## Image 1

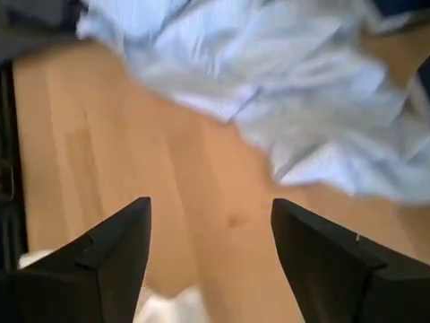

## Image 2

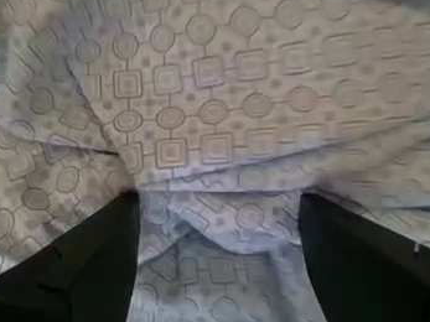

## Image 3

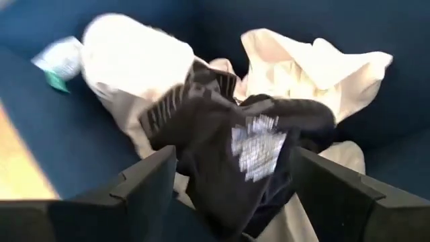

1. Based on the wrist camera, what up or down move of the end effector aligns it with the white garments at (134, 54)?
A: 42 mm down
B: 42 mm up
B
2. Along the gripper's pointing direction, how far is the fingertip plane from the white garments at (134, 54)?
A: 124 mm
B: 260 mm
A
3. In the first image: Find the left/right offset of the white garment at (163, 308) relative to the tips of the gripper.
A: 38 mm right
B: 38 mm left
B
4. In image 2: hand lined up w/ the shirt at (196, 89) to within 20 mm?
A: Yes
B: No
B
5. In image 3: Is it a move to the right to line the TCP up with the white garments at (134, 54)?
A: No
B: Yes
A
